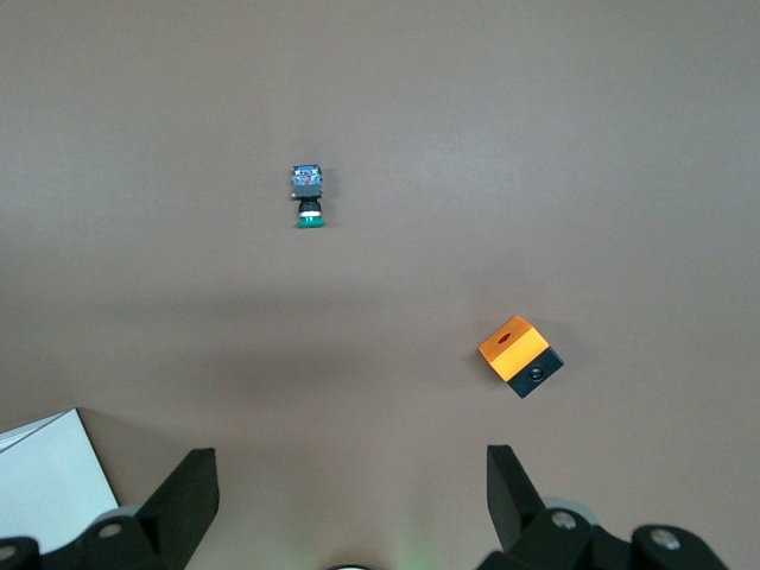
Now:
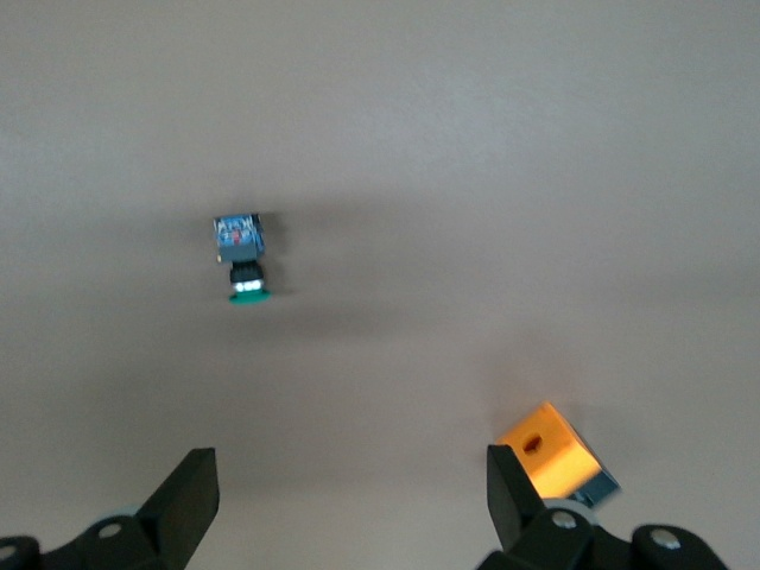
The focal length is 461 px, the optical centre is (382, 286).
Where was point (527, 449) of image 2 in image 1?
[501, 341]
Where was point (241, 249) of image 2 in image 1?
[309, 188]
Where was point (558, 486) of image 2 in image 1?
[517, 361]
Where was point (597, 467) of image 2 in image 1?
[546, 346]
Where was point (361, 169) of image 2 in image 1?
[392, 141]
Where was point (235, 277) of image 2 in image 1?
[303, 208]
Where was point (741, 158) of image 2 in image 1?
[647, 145]
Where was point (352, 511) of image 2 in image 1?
[370, 398]
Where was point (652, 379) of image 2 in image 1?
[593, 302]
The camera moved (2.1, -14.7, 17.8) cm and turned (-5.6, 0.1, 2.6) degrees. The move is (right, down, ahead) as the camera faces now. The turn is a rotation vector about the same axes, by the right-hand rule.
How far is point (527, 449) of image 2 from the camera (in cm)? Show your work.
Same point in image 1: (501, 341)
Lens distortion: small
Without the rotation = (501, 341) rotated by (5.6, -0.1, -2.6) degrees = (501, 290)
Shift in y = 290 − 449 = -159 px
Pixels from centre = 290 − 286 = 4 px
Depth = (focal length × move down − pixels from centre × move ahead) / shift = (461 × (-14.7) − 4 × 17.8) / (-159) = (-6776.7 − 71.2) / (-159) = -6847.9 / (-159) = 43.1 cm
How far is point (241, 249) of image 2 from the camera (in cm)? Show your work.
Same point in image 1: (309, 188)
Lens distortion: small
Without the rotation = (309, 188) rotated by (5.6, -0.1, -2.6) degrees = (301, 143)
Shift in y = 143 − 249 = -106 px
Pixels from centre = 143 − 286 = -143 px
Depth = (focal length × move down − pixels from centre × move ahead) / shift = (461 × (-14.7) − (-143) × 17.8) / (-106) = (-6776.7 − (-2545.4)) / (-106) = -4231.3 / (-106) = 39.9 cm
